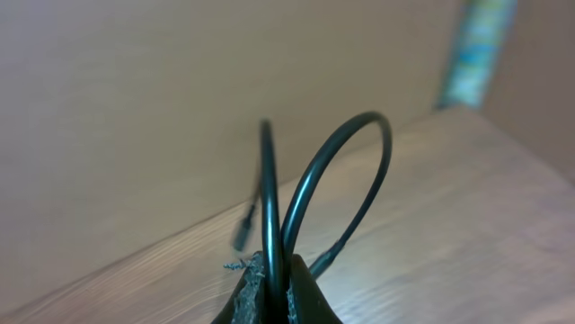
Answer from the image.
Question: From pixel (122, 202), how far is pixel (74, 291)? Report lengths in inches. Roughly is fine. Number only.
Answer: 10

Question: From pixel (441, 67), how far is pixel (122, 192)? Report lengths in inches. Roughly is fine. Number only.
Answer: 24

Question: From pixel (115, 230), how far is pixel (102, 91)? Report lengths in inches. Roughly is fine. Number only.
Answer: 11

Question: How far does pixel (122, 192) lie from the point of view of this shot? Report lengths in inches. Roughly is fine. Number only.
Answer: 19

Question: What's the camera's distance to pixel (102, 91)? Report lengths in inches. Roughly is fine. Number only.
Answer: 14

